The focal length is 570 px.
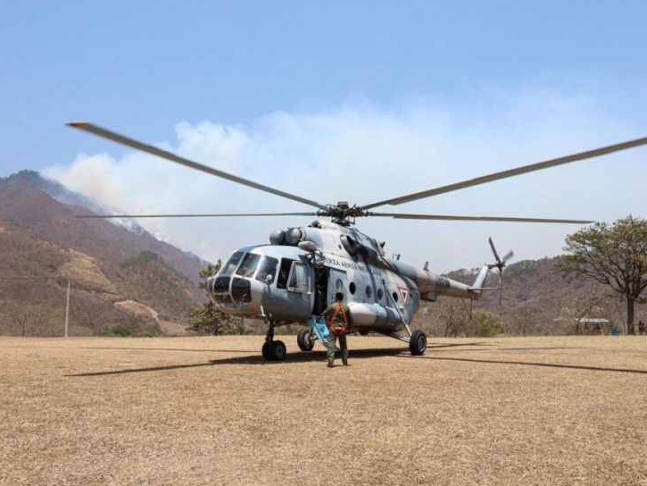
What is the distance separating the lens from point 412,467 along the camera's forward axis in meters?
4.68

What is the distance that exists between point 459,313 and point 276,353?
37975mm

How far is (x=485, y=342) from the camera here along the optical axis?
946 inches

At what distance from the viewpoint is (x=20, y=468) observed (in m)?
4.51

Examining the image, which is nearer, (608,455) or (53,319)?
(608,455)

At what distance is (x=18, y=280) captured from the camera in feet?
235

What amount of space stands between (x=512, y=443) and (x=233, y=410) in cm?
324

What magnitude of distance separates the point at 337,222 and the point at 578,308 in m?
43.2

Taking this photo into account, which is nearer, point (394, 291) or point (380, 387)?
point (380, 387)

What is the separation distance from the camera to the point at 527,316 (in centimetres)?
5811

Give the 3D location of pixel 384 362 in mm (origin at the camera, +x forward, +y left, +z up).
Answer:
(13258, -1412, -2779)

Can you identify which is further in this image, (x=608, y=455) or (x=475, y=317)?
(x=475, y=317)

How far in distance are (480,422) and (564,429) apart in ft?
2.82

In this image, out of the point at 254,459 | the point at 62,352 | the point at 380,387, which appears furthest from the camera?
the point at 62,352

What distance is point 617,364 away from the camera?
12.4 meters

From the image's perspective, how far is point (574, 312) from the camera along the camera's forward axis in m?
52.5

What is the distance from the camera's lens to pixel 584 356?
14.8 metres

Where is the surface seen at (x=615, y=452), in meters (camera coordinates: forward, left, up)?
(5.13, -2.62, -1.88)

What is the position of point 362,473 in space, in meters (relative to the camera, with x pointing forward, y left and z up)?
(4.52, -0.31, -1.83)

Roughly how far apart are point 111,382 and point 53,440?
378cm

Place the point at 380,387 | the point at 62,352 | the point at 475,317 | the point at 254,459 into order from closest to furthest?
the point at 254,459, the point at 380,387, the point at 62,352, the point at 475,317

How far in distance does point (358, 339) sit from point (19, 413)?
2113cm

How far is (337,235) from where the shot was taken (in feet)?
50.0
